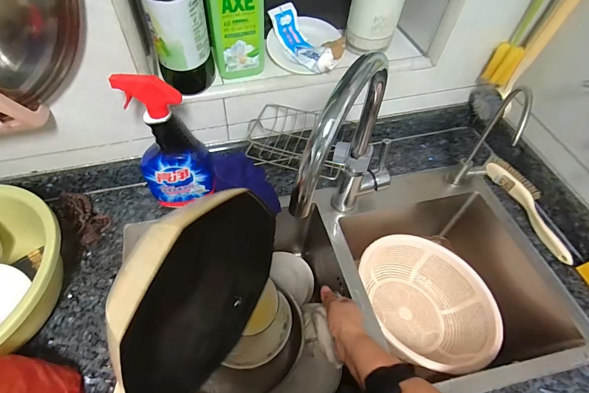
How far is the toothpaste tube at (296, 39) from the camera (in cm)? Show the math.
Opposite edges: (271, 8), (325, 72)
Real size across the line of sight ≈ 15.6 cm
Apparent size = √((325 − 271)² + (72 − 8)²) = 84 px
Focal length ≈ 330 px
Distance = focal length × real size ÷ apparent size = 330 × 15.6 ÷ 84 = 61.3 cm
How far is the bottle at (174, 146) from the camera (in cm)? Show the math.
Opposite edges: (136, 74), (184, 205)
Real size across the line of sight ≈ 24.3 cm
Apparent size = √((184 − 136)² + (205 − 74)²) = 140 px
Distance = focal length × real size ÷ apparent size = 330 × 24.3 ÷ 140 = 57.3 cm
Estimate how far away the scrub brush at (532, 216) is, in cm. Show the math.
Opposite edges: (490, 162), (574, 263)
Real size across the line of sight ≈ 25.6 cm
Apparent size = √((574 − 490)² + (263 − 162)²) = 131 px
Distance = focal length × real size ÷ apparent size = 330 × 25.6 ÷ 131 = 64.5 cm
